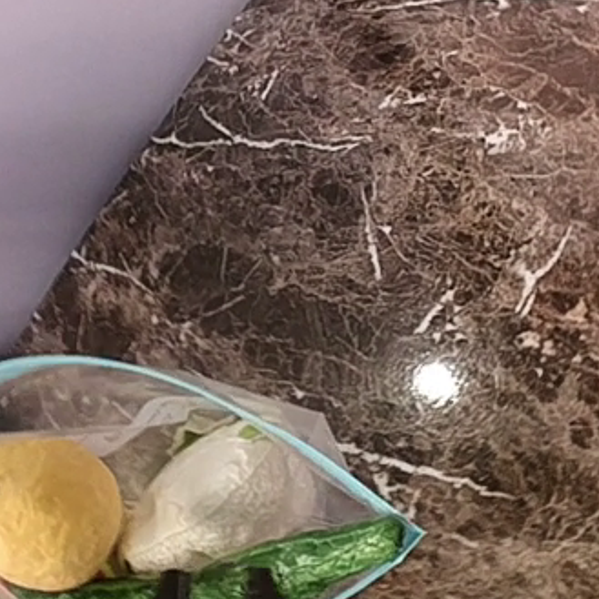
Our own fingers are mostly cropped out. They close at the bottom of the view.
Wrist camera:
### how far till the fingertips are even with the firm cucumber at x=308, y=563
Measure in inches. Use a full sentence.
Ignoring sideways offset, the firm cucumber at x=308, y=563 is ahead of the fingertips along the gripper's axis by 2.7 in.

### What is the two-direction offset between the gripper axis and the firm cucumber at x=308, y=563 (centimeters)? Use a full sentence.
Aligning the claw with the firm cucumber at x=308, y=563 in the gripper's frame takes 3.0 cm right and 7.8 cm down.

